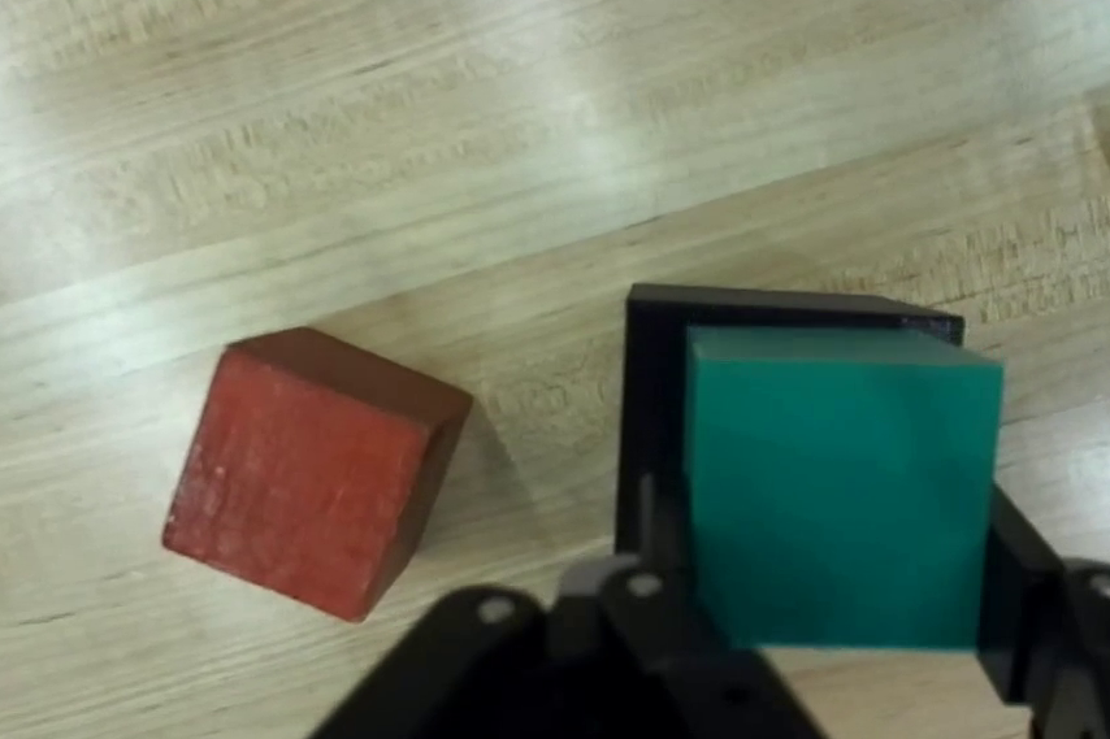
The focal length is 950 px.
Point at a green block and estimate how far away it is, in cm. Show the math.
Location: (840, 414)
Opposite edges: (689, 485), (991, 490)
Span in the image = √((991 − 689)² + (490 − 485)²) = 302 px
Real span ≈ 4.6 cm
Distance from the camera = focal length × real span / span in the image = 950 × 4.6 / 302 = 14.5 cm
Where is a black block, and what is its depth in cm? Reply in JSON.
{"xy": [667, 308], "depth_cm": 18.6}
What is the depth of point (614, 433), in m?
0.264
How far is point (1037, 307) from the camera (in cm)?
25.2
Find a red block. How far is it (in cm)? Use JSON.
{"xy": [332, 427], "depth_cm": 21.1}
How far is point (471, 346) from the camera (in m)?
0.260
